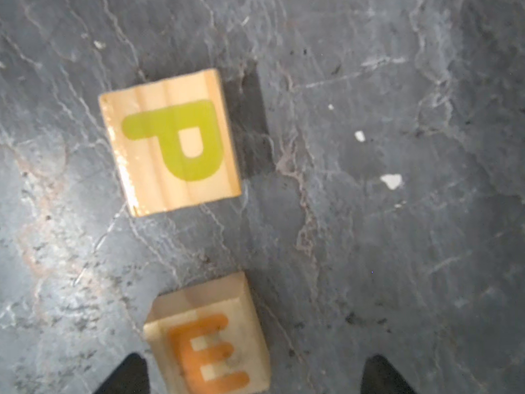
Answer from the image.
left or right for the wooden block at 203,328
left
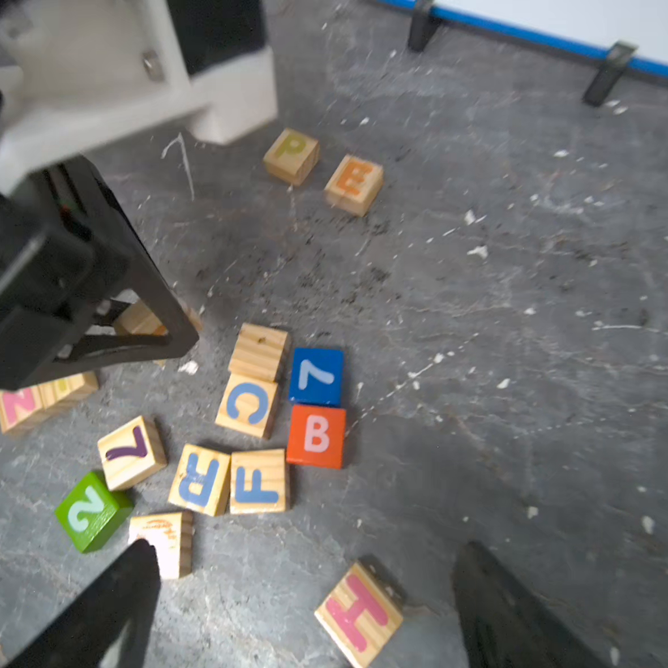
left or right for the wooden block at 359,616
right
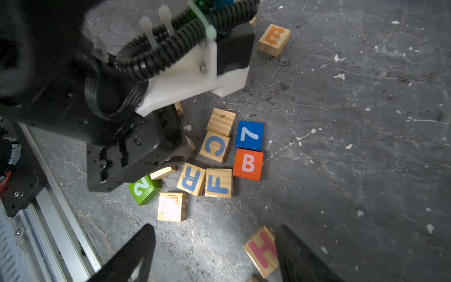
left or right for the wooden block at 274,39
right
